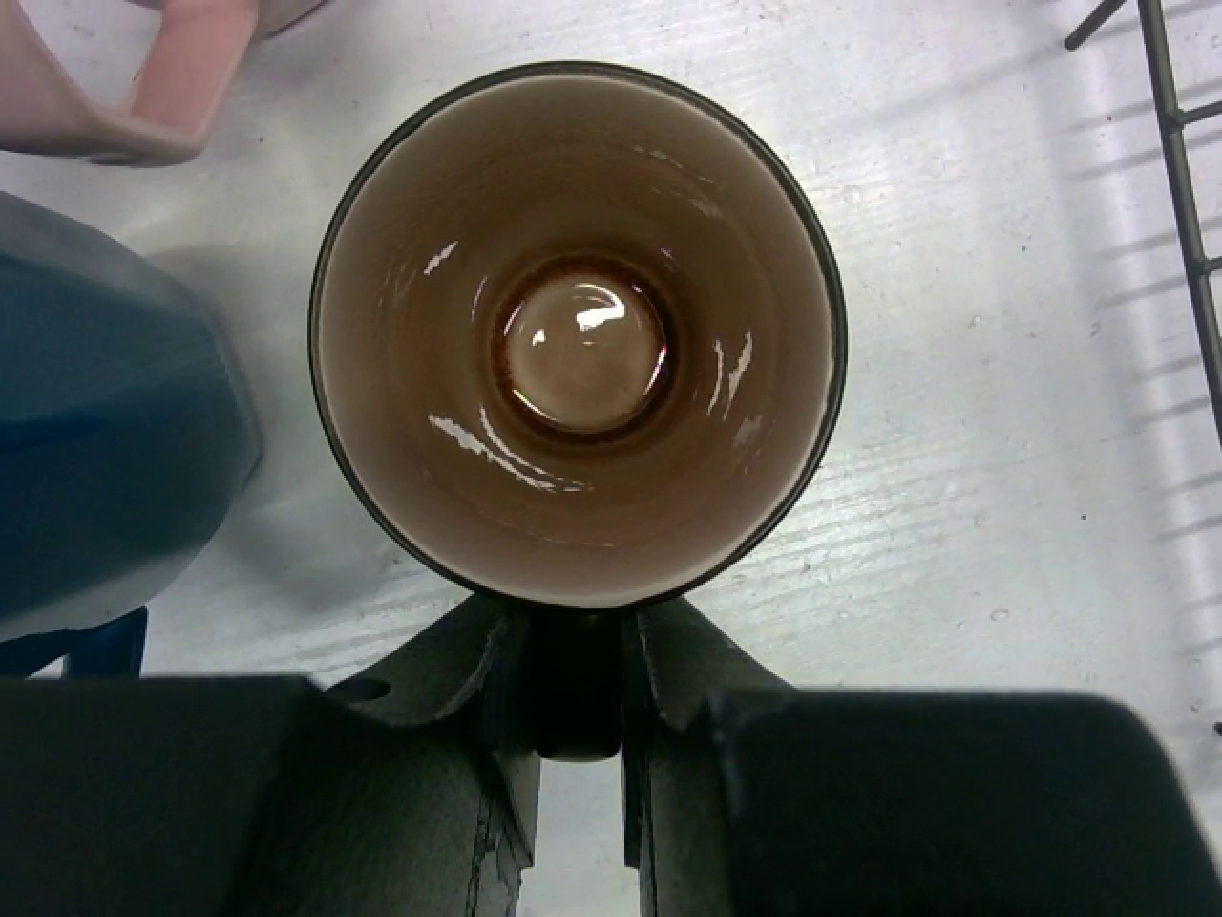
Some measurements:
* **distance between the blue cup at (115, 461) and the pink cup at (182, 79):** 5.8 centimeters
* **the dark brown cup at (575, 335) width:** 7.0 centimeters
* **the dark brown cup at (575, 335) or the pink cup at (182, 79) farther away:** the dark brown cup
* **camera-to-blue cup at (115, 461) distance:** 10.0 centimeters
